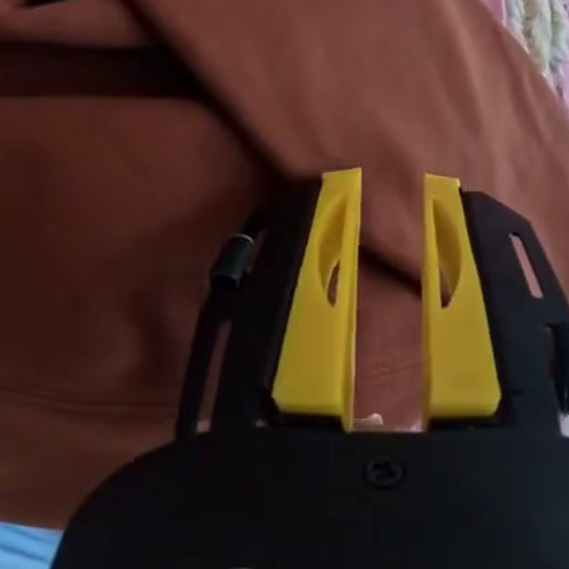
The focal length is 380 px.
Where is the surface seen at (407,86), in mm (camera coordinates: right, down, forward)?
(61, -102, 171)

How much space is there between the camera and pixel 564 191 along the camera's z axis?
0.265 metres

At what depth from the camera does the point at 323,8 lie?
0.139 metres

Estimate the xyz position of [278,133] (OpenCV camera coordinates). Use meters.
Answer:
(-0.004, -0.058, 0.144)

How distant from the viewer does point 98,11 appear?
3.93 inches

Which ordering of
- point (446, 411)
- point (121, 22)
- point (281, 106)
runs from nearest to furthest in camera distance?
1. point (446, 411)
2. point (121, 22)
3. point (281, 106)

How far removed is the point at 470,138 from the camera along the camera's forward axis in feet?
0.660

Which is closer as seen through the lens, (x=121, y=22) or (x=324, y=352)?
(x=324, y=352)

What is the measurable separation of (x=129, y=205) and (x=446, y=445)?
0.403ft

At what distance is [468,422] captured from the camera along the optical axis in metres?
0.064

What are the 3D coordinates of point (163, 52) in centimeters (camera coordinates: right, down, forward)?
(-5.0, -7.9, 12.2)

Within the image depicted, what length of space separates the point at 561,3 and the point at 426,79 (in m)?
0.339

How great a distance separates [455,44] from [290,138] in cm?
13.3

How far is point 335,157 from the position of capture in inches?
6.23

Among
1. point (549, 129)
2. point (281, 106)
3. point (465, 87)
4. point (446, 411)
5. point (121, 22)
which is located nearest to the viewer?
point (446, 411)

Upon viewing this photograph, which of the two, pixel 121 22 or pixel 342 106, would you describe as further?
pixel 342 106

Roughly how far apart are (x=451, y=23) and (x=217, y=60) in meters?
0.155

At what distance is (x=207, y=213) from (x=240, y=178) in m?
0.019

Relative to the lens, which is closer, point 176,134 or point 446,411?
point 446,411

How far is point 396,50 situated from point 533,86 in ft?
0.531

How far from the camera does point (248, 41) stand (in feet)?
0.419

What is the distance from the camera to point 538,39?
0.268 m

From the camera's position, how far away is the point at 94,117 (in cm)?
12.0
